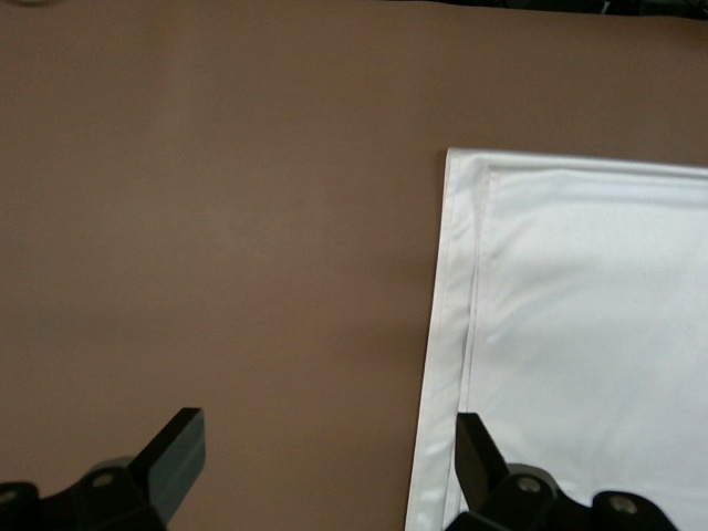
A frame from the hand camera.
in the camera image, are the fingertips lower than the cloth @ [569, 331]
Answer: yes
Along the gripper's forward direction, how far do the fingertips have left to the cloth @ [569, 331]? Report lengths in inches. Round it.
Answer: 12 inches
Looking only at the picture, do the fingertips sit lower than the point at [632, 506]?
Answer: no
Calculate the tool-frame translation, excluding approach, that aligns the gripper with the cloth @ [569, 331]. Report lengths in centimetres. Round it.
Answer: 24 centimetres right; 3 centimetres down
